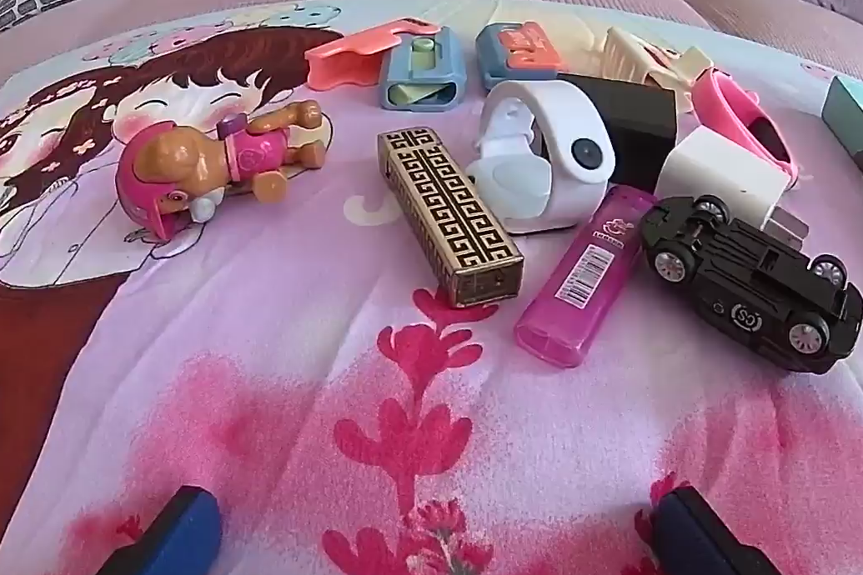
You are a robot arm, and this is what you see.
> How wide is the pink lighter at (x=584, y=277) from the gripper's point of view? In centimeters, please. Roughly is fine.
2 cm.
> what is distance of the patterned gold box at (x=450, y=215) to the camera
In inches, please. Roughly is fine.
6 in.
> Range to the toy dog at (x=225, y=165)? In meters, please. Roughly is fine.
0.16 m.
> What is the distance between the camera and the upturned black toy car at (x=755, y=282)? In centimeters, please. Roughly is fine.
12 cm.
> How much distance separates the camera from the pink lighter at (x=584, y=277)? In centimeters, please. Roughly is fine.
13 cm.
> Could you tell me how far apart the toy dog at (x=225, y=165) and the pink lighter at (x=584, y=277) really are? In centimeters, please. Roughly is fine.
12 cm.
